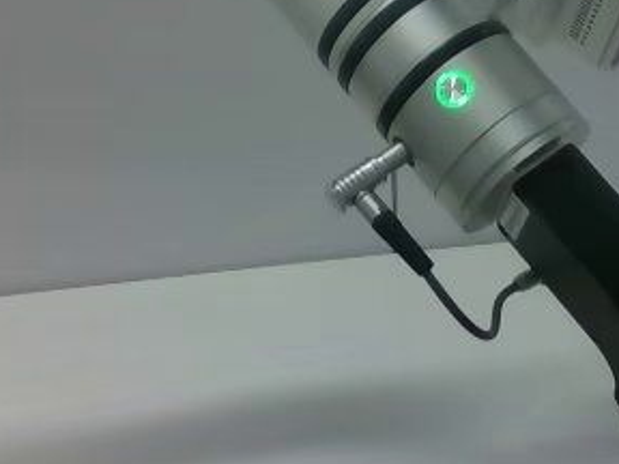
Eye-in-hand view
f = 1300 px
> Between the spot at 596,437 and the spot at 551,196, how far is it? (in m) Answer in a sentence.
The spot at 551,196 and the spot at 596,437 are 0.167 m apart.
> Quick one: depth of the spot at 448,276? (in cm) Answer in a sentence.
From the viewpoint of this photo, the spot at 448,276 is 82.9 cm away.
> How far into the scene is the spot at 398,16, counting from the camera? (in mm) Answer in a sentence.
The spot at 398,16 sits 453 mm from the camera.
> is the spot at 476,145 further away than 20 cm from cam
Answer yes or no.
yes
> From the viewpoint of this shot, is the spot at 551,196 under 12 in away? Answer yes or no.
no
